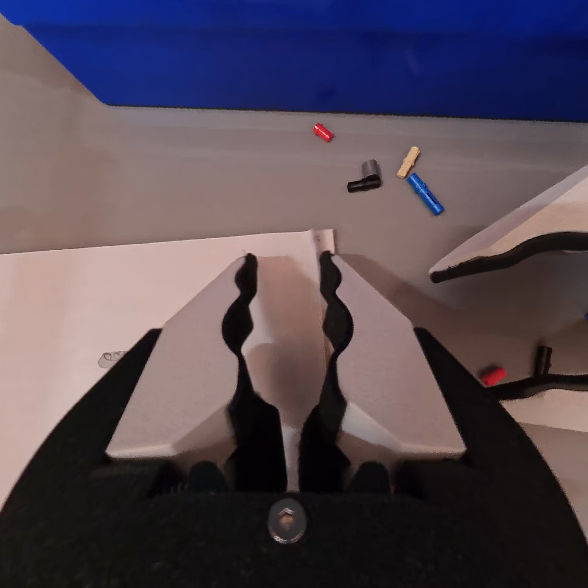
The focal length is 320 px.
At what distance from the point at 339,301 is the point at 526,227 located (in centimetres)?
6.4

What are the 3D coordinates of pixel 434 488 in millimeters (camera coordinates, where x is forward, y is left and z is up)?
(57, -25, -35)

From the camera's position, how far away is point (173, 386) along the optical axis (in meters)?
0.08

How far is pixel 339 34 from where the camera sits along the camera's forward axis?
0.12 meters

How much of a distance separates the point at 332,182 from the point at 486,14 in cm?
8.3

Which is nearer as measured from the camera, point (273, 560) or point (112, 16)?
point (273, 560)

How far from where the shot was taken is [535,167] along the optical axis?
0.17 metres

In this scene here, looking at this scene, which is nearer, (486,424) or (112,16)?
(486,424)

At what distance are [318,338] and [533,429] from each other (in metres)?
0.10

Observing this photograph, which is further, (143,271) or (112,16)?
(143,271)

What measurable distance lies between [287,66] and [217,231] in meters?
0.08

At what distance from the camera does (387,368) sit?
0.268ft

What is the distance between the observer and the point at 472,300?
157mm

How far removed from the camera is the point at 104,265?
0.533 feet

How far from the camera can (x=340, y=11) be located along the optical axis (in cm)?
11.4

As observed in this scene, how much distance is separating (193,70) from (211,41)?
0.02 meters

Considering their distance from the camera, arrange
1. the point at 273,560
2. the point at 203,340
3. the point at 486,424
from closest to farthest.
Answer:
the point at 273,560
the point at 486,424
the point at 203,340

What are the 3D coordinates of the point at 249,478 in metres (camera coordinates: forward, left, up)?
(0.144, 0.020, -0.083)

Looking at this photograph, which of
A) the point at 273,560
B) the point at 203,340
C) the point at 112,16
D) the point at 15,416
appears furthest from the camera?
the point at 15,416

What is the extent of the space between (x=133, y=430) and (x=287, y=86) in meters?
0.16

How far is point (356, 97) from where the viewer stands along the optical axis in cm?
16.0

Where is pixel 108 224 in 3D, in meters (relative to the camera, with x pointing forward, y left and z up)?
(0.169, 0.097, 0.036)

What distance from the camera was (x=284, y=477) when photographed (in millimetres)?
144
